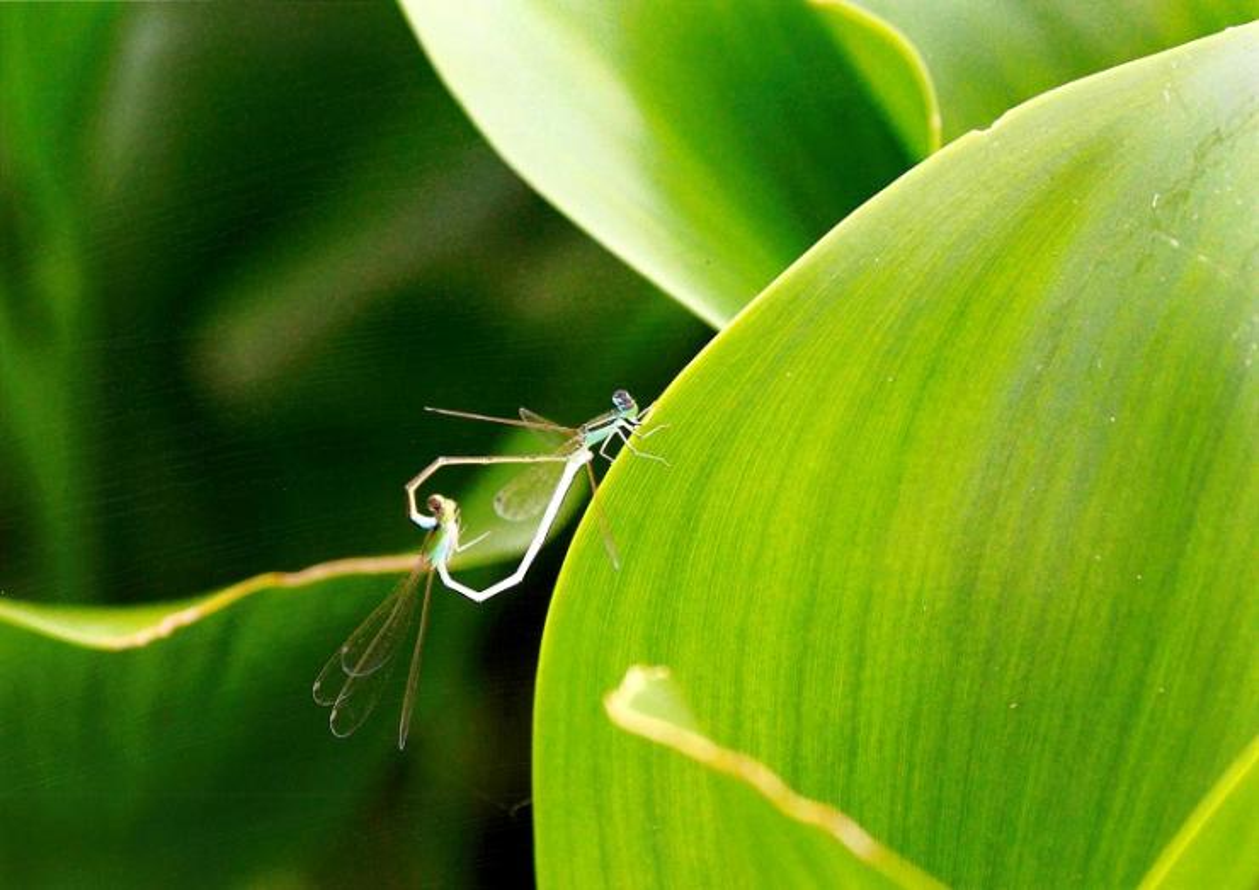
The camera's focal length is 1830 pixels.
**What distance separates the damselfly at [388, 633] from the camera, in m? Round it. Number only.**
0.18

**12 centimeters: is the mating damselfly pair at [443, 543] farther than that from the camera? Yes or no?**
yes

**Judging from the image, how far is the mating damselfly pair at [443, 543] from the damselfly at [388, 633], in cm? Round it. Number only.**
1

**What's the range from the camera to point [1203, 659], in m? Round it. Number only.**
0.13

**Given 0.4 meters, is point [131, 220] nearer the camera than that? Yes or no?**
yes

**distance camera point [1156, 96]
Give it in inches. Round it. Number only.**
5

